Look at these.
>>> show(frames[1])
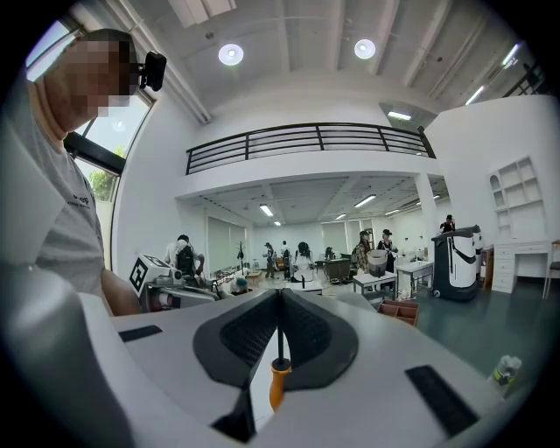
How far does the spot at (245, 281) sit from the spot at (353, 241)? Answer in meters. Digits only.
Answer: 5.01
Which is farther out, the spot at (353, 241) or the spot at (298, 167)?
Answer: spot at (353, 241)
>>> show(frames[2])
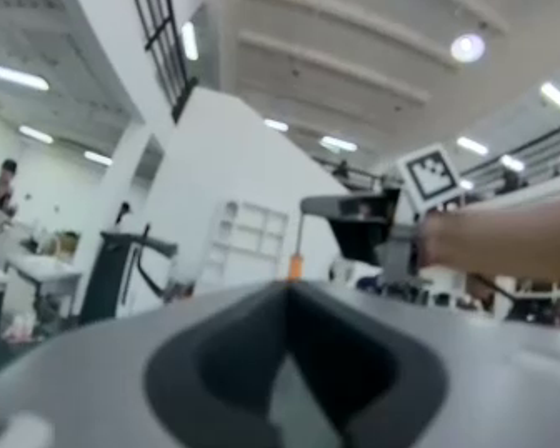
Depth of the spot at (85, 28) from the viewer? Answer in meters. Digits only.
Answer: 1.19
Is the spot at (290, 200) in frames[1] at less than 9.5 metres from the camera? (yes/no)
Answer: Yes.
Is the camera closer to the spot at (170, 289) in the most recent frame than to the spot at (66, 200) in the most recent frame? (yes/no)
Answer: Yes.
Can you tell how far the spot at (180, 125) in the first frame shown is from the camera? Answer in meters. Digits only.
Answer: 2.25
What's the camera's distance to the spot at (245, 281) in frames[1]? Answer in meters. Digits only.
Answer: 3.17
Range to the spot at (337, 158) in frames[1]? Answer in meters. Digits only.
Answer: 2.07
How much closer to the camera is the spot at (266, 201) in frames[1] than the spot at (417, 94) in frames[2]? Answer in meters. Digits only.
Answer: 1.57
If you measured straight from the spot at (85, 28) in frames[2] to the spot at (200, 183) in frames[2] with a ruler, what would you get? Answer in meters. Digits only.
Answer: 2.48
